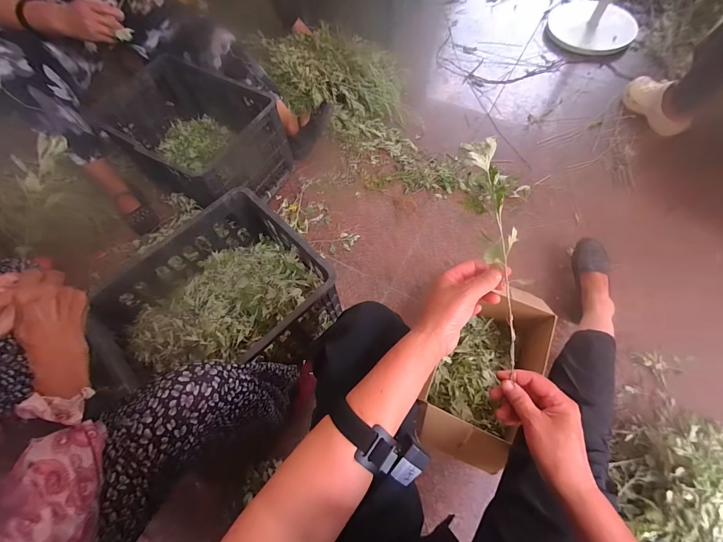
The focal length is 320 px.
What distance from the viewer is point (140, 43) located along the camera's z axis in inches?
36.87

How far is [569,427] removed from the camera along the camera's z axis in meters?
0.323

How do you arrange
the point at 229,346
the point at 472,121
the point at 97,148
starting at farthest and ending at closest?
the point at 472,121 > the point at 97,148 > the point at 229,346

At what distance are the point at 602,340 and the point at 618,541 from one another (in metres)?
0.477

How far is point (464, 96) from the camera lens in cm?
120.3

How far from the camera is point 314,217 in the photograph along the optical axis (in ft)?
3.299

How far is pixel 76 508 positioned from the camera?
323mm

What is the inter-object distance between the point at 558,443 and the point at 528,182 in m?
0.932

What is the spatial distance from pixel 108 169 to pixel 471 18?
1.514 metres

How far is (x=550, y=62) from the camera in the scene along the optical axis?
1.225 m

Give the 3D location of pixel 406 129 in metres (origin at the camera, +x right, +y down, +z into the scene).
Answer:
(0.157, -0.498, 1.119)

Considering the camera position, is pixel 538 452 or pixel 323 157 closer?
pixel 538 452

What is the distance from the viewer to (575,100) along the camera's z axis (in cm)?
115.6

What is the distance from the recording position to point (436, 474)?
2.358ft

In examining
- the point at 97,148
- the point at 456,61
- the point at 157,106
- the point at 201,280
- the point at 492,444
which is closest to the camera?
the point at 492,444

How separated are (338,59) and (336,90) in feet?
0.422

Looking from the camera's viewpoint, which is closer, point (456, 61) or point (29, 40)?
point (29, 40)

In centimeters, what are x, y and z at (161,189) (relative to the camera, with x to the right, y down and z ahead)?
(-65.9, -26.7, 104.4)

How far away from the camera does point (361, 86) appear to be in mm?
1107

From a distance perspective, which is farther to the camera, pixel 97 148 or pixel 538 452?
pixel 97 148

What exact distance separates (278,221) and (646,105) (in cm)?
128.1

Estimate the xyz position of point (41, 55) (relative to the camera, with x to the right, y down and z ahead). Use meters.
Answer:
(-0.742, -0.501, 0.740)

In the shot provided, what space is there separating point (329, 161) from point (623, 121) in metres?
1.017
